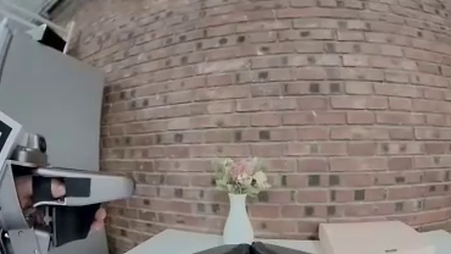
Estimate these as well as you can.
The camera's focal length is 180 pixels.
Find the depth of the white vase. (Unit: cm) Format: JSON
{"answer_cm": 58.1}

